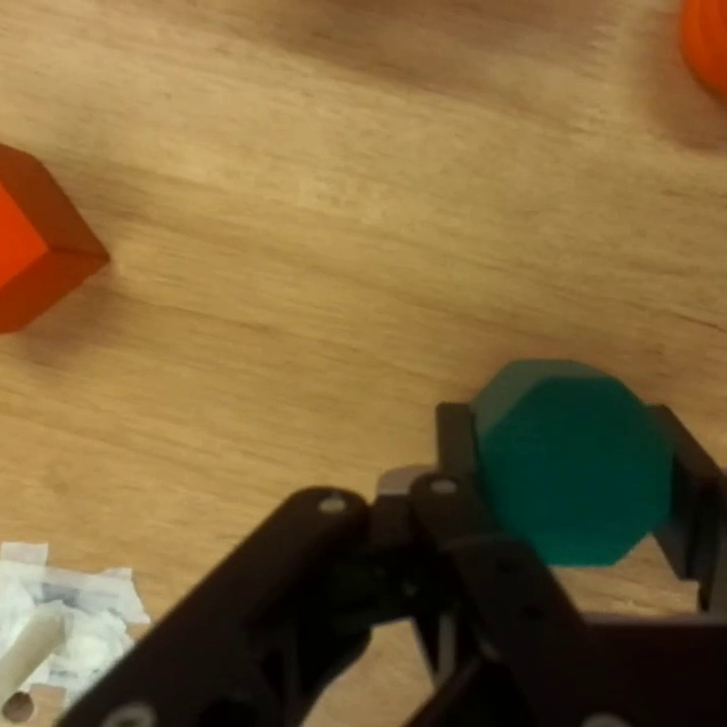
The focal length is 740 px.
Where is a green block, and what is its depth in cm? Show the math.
Location: (573, 445)
Endpoints: (480, 462), (670, 462)
Apparent size = 670 - 480 = 190 px
Real size ≈ 3.6 cm
Depth = focal length · real size / apparent size = 740 · 3.6 / 190 = 14.0 cm
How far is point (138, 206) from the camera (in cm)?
18.4
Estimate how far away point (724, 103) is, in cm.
17.5
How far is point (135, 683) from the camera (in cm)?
8.3
